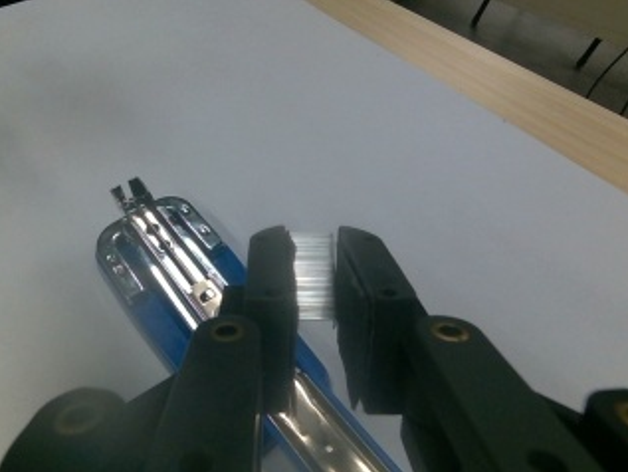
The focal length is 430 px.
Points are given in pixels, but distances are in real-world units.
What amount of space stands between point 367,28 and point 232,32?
0.129m

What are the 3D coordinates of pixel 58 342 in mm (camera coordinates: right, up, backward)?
(-119, -49, -189)

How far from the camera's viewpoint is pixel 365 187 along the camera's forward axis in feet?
0.848

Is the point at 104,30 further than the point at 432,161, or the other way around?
the point at 104,30

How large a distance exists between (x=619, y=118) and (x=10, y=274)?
1.375 ft

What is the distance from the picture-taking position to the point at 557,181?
0.877ft

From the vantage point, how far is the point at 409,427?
76 mm

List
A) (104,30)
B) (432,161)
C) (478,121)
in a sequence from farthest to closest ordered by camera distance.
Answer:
1. (104,30)
2. (478,121)
3. (432,161)

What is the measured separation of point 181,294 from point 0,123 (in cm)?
21.4

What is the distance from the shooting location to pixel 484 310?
0.213 meters

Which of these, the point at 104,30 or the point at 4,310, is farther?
the point at 104,30

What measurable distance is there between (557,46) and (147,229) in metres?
2.027

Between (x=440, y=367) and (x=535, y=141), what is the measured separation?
0.269 m

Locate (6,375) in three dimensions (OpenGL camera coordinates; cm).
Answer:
(-13.6, -6.2, -17.8)

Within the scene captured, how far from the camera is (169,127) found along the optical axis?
0.285 meters

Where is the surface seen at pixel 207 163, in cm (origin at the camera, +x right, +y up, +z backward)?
(-6.7, 4.5, -26.5)

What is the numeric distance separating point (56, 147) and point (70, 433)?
0.888 feet

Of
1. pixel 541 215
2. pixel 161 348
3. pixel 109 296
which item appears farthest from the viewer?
pixel 541 215

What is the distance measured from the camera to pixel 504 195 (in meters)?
0.259

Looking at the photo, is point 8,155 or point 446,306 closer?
point 446,306

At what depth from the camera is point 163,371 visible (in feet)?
0.605

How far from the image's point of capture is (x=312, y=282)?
9.2 cm

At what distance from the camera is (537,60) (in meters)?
1.715
